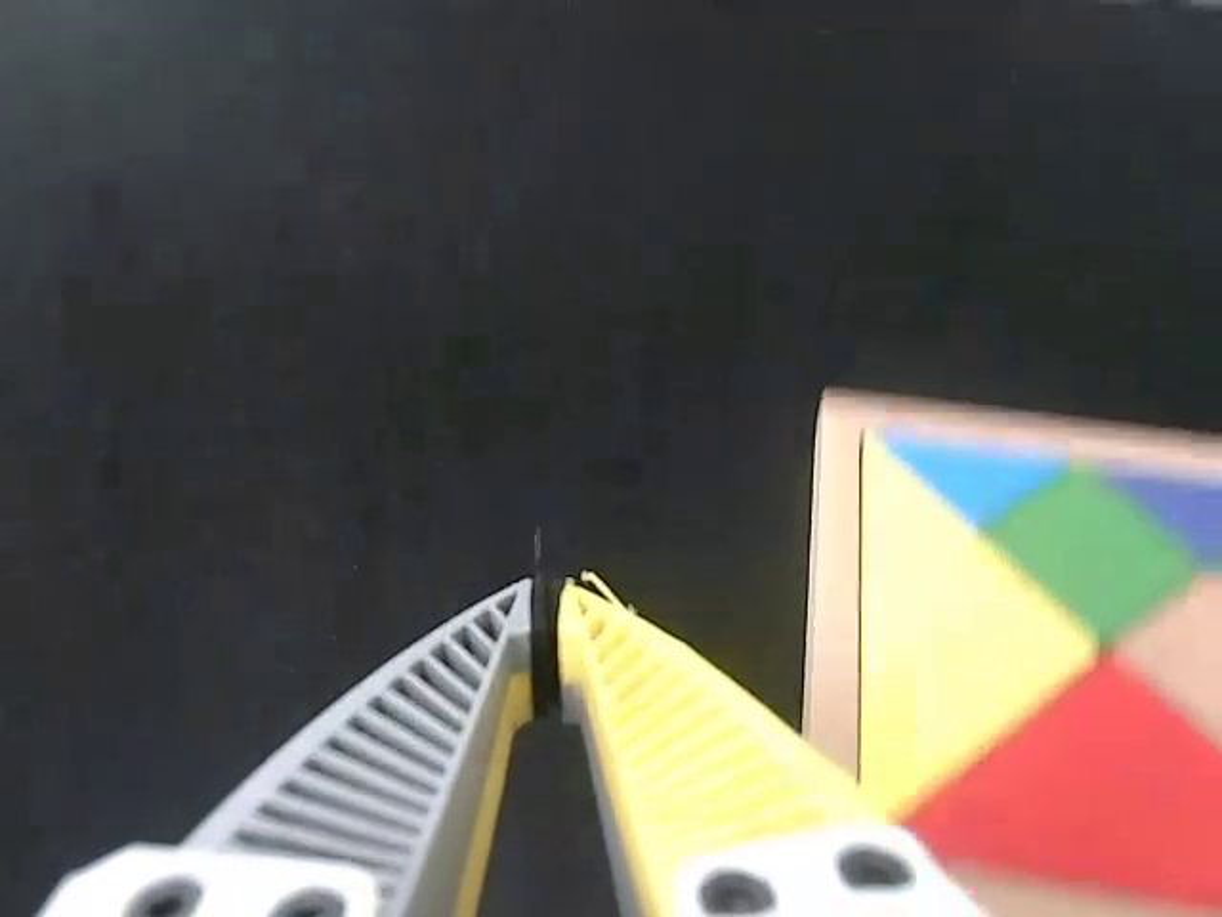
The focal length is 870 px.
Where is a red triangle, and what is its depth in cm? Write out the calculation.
Position in the image: (1100, 793)
Edge pixels: (1062, 880), (1102, 662)
Size in pixels = √((1102 − 1062)² + (880 − 662)²) = 222 px
Physical size ≈ 4.5 cm
Distance from the camera = focal length × physical size / size in pixels = 870 × 4.5 / 222 = 17.6 cm
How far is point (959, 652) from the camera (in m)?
0.183
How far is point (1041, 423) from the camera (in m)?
0.217
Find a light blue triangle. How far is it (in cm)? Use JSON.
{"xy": [982, 482], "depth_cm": 20.6}
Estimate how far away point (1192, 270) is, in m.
0.246
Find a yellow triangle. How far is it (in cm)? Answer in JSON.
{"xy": [969, 648], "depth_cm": 18.4}
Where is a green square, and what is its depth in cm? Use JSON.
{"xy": [1100, 554], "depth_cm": 19.5}
